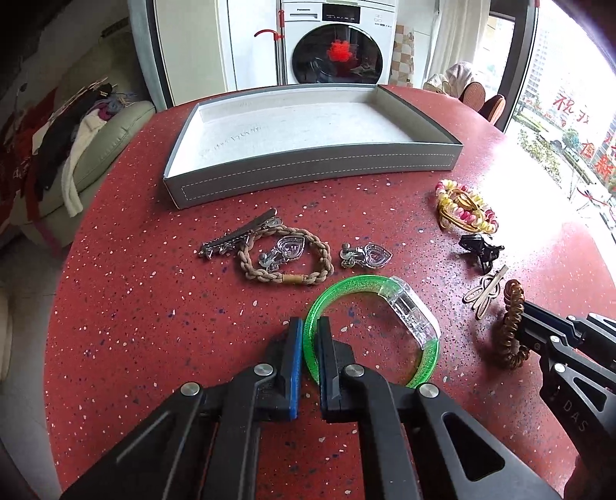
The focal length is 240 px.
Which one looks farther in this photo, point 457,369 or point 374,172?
point 374,172

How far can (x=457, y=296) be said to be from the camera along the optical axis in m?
0.139

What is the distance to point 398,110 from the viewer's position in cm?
27.6

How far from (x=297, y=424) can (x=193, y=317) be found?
0.088 metres

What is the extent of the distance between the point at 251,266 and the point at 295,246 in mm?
31

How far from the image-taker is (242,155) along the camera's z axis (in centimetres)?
22.0

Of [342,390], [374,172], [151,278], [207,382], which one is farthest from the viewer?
[374,172]

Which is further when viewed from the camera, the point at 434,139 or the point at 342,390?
the point at 434,139

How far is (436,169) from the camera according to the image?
0.214m

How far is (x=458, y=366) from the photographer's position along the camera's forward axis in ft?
0.372

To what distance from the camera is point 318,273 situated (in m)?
0.143

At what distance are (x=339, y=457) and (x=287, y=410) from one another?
2.42 inches

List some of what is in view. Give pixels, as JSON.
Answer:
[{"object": "glittery green bangle", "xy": [430, 359]}]

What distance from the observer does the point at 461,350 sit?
0.119 meters

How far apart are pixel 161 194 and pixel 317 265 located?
177 mm

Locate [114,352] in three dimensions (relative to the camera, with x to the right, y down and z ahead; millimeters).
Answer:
(-136, 63, 114)

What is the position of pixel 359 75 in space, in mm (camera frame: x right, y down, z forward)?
(270, -1031, 985)

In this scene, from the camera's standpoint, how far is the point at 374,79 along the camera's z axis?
3.286 feet
